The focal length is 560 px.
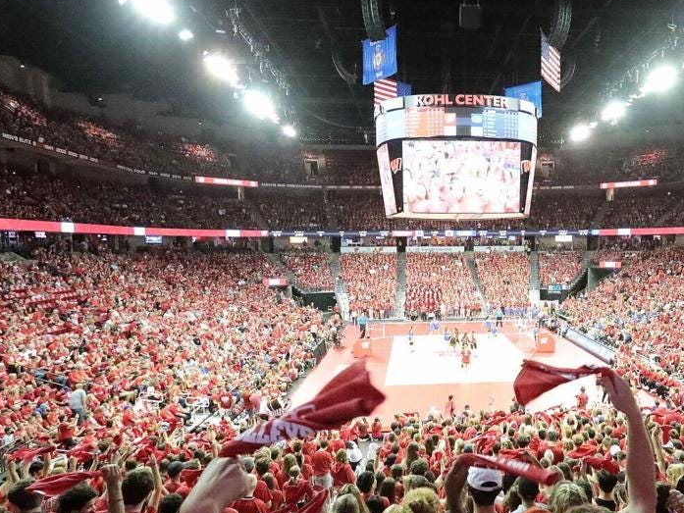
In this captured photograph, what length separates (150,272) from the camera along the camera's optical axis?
124 ft

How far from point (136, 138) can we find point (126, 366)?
28349 millimetres

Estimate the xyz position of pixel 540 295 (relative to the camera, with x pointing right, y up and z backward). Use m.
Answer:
(16.81, -3.29, -45.03)

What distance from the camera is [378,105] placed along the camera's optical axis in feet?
99.1

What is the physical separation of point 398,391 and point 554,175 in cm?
3766

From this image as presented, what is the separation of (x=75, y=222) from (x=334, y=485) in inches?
1196

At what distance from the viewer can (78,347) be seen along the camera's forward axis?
22128mm

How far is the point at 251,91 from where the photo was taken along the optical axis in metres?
30.3

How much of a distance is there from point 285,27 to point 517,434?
2170cm

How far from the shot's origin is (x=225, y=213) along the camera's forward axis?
160ft

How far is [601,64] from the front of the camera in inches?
1111

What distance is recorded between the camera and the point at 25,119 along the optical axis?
33496 mm

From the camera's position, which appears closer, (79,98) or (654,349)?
(654,349)

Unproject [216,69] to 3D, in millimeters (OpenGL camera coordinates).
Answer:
(-5176, 8016, -26600)

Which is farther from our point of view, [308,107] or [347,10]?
[308,107]

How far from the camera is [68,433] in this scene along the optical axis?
13.2m

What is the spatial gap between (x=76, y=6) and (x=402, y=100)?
46.6 feet

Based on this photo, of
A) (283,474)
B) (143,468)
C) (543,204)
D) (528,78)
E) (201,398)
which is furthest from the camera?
(543,204)

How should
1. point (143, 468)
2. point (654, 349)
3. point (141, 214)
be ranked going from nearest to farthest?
point (143, 468) → point (654, 349) → point (141, 214)

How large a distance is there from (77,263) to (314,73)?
16701mm

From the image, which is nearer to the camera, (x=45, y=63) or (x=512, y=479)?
(x=512, y=479)

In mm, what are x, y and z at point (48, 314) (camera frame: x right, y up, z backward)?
(-11737, -2530, -25269)

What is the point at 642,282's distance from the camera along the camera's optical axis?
3741 centimetres
